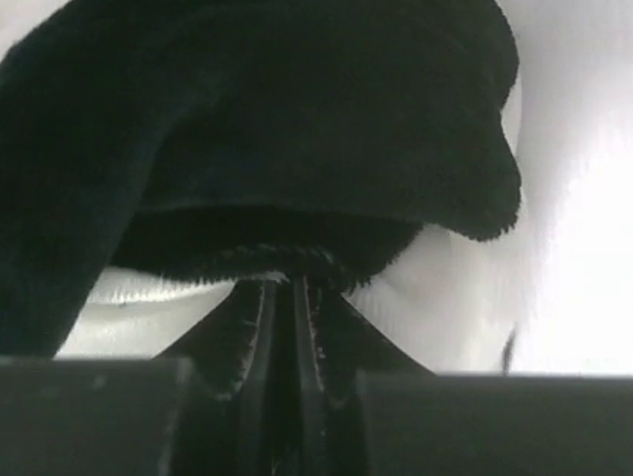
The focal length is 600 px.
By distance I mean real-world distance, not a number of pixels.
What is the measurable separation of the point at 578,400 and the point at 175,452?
0.89 inches

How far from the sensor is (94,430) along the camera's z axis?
31mm

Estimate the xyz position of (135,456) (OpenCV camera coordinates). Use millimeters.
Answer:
(-9, 11, 31)

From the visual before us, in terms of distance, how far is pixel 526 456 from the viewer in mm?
31

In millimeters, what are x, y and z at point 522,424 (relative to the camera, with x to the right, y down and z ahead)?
(11, 10, 32)

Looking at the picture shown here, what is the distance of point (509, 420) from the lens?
3.2cm

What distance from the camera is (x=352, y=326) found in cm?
9.4

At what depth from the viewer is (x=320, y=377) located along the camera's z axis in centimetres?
7.3

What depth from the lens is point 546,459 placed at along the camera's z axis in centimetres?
3.1

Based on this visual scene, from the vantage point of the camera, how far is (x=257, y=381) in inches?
2.81

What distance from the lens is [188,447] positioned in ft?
0.123

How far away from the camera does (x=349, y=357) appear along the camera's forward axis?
0.082m

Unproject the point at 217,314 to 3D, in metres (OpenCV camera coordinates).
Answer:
(-0.017, 0.013, 0.099)
